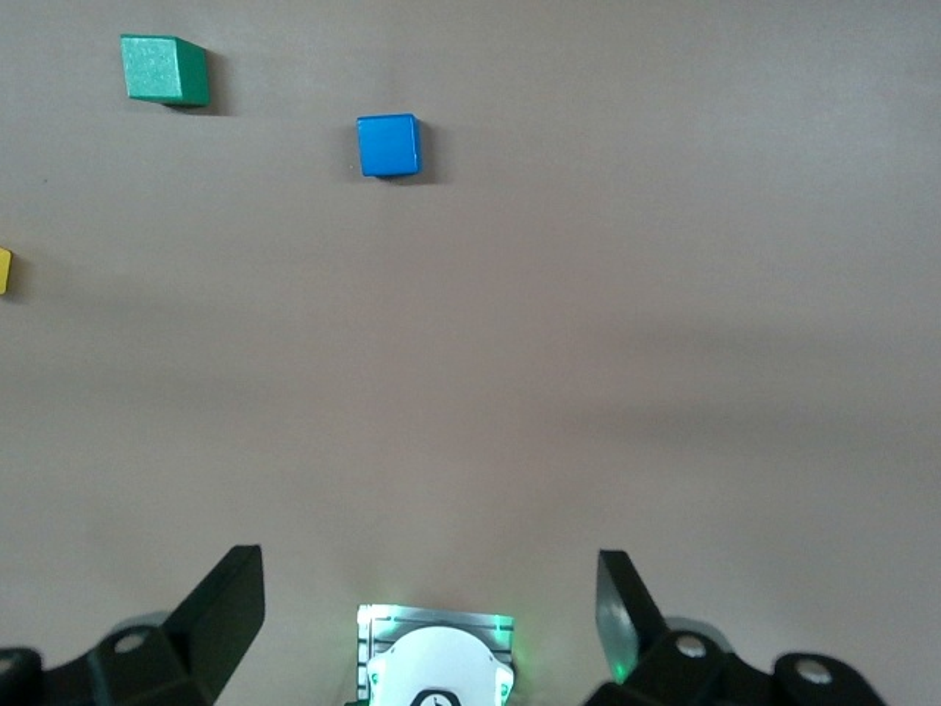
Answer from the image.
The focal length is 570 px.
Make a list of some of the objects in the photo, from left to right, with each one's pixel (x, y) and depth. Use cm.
- green block: [158, 68], 48.2 cm
- blue cube: [388, 144], 50.0 cm

